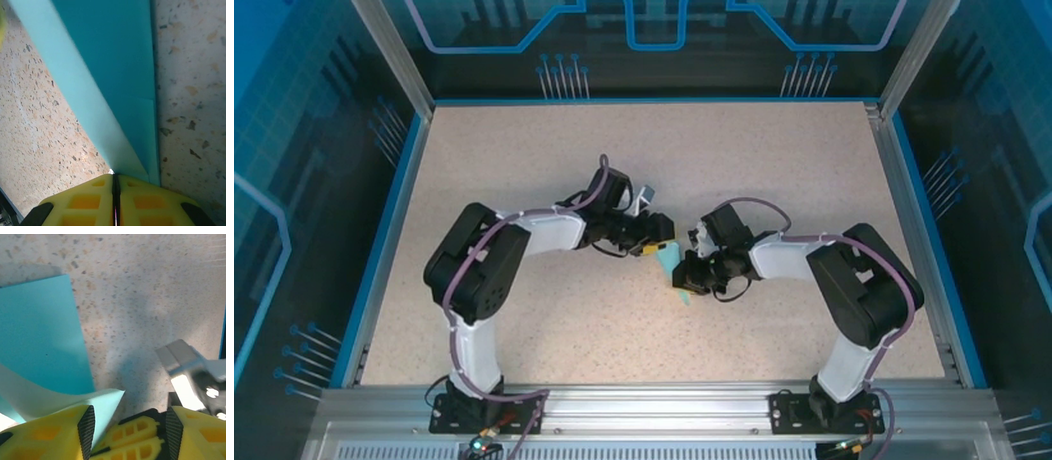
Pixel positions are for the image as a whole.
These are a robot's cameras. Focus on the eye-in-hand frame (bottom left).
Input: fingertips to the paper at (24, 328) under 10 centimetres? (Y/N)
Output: Y
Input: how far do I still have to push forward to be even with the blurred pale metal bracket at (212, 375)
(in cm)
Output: The blurred pale metal bracket at (212, 375): 2.1 centimetres.
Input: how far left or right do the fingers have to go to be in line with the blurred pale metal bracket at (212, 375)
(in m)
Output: Roughly 0.048 metres right for the blurred pale metal bracket at (212, 375).
